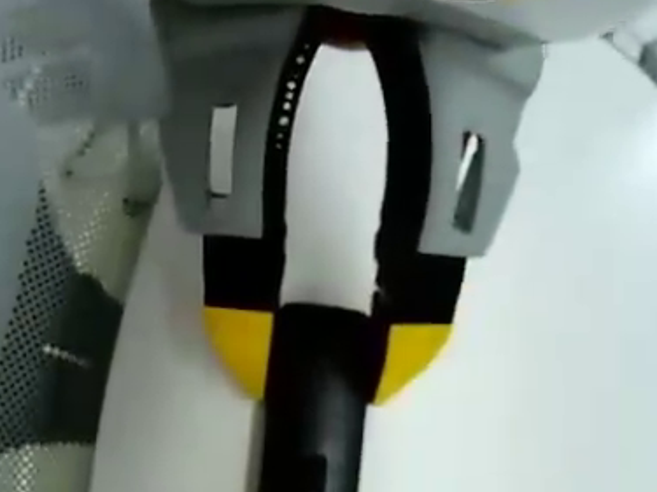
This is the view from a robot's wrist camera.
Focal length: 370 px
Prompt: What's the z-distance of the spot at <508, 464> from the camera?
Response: approximately 0.14 meters

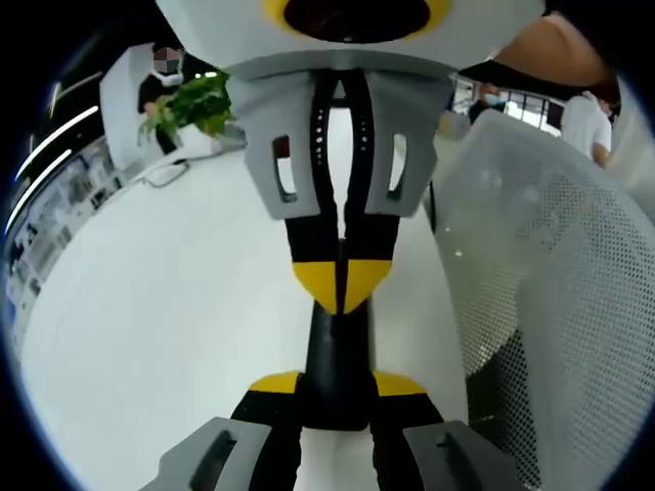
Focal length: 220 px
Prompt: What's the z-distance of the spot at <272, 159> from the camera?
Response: approximately 0.07 meters

